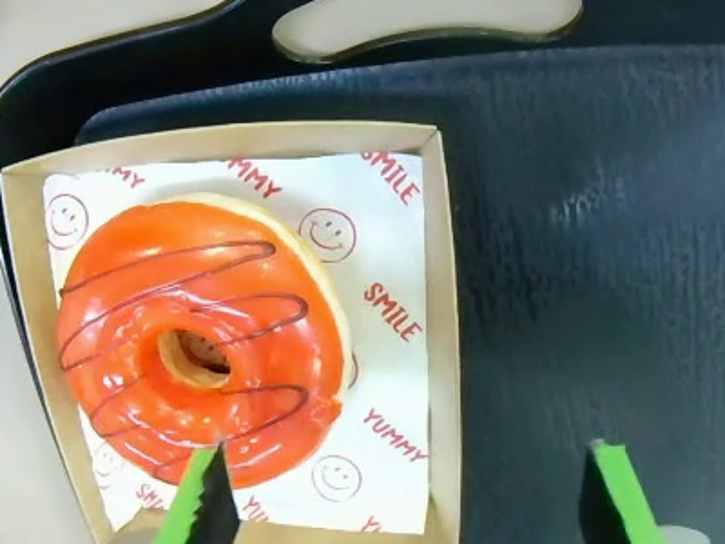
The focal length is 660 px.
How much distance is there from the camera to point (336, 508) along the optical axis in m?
0.221

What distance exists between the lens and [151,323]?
177 millimetres

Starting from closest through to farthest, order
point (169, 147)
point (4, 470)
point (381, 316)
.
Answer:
point (169, 147), point (381, 316), point (4, 470)

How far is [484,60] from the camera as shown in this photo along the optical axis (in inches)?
7.16

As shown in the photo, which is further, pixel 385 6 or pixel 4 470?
pixel 4 470

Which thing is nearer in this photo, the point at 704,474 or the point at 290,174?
the point at 290,174

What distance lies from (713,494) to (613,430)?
0.055 m

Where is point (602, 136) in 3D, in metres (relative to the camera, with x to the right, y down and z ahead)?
(0.071, -0.041, 0.184)

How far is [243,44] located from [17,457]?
209 mm

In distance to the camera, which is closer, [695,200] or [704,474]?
[695,200]

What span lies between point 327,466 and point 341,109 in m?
0.118

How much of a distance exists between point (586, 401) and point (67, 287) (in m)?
0.170

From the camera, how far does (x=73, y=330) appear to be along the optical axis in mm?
181

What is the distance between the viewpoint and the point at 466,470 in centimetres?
22.4

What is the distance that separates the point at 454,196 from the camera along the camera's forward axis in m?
0.195

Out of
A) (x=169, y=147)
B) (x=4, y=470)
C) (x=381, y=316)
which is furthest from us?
(x=4, y=470)

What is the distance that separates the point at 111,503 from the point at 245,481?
0.212 ft

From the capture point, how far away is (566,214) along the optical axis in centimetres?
19.3

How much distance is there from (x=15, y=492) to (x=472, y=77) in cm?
26.6

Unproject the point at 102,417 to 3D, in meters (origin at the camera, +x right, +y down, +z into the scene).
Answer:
(-0.081, 0.045, 0.190)

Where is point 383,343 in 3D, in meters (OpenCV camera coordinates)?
(0.006, 0.022, 0.201)

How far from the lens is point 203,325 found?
0.578 feet

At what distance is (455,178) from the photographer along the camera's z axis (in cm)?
19.3
